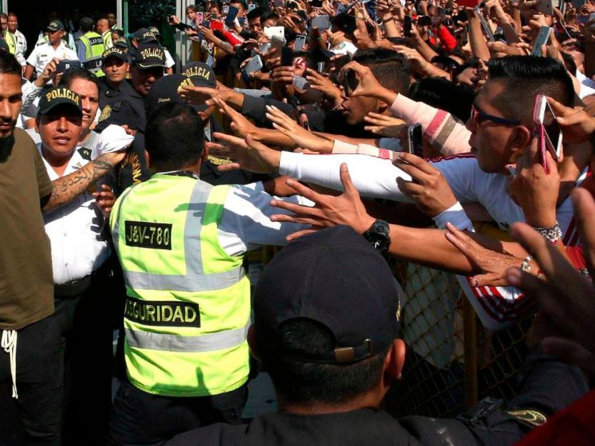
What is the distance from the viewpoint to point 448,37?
9.26 metres

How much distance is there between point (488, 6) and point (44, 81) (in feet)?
15.8

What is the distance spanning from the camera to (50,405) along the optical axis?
374 cm

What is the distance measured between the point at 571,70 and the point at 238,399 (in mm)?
3764

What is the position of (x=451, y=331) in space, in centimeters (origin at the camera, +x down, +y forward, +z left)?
(41, 296, -58)

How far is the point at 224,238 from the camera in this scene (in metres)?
3.03

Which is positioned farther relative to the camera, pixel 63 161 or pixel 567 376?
pixel 63 161

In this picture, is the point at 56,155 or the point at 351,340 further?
the point at 56,155

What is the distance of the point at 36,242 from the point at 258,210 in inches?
47.6

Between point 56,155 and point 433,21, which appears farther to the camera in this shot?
point 433,21

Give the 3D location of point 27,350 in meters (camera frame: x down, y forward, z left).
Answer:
(0.60, 3.58, 1.28)

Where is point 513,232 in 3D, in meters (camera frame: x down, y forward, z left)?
(0.02, 1.26, -0.35)

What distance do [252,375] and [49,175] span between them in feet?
4.90

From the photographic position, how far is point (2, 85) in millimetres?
3440

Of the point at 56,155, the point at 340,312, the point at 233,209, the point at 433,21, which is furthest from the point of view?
the point at 433,21

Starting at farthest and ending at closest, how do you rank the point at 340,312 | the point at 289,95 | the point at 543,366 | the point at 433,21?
the point at 433,21, the point at 289,95, the point at 543,366, the point at 340,312

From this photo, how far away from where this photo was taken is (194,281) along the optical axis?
3.06 metres

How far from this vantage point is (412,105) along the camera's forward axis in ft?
10.9

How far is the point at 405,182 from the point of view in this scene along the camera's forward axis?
2342 mm

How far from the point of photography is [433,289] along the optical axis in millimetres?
3053

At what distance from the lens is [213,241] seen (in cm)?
303

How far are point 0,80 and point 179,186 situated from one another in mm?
1045

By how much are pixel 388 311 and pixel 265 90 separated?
21.3 ft
